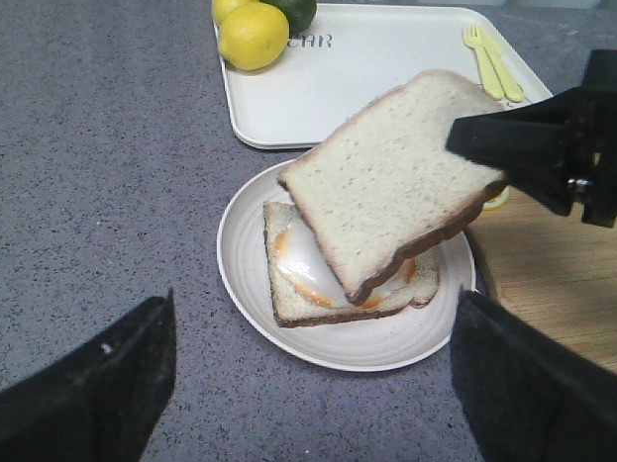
How far into the scene is the point at (328, 389), counting from the camera in inches? Roughly is fine. -> 13 inches
Estimate depth: the point at (65, 47). Report lengths in inches. Roughly is fine. -> 21 inches
The point at (283, 31) vs the point at (336, 438): is the first one farther from the camera? -> yes
Estimate depth: the point at (292, 335). Report lengths in inches. Roughly is fine. -> 13 inches
I'd like the distance from the camera to the point at (540, 45). Report lengths in inches. Roughly is fine. -> 26 inches
what depth is the point at (515, 37) at
Report lengths in inches. Roughly is fine. -> 26 inches
